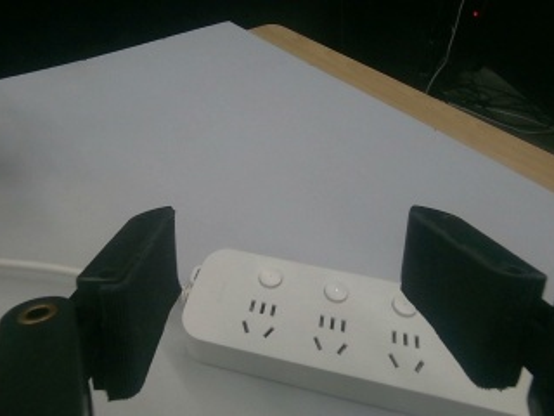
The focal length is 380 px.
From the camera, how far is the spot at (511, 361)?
About 3.0 in
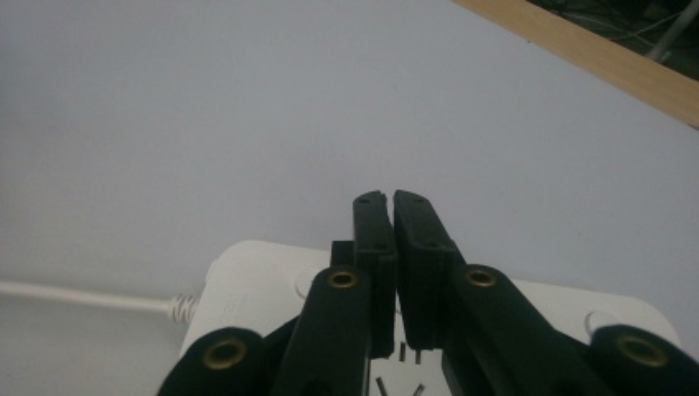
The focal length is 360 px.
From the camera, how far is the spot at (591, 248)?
About 7.9 in
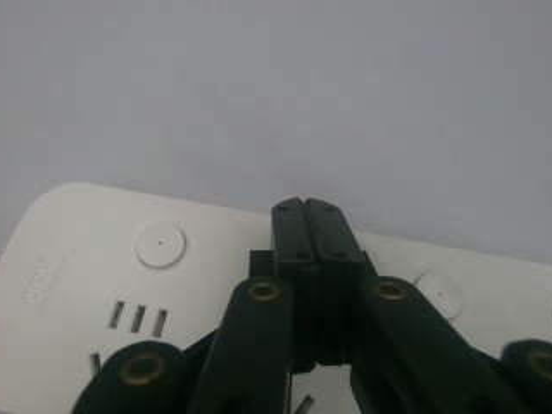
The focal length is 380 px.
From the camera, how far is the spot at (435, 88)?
About 7.2 in
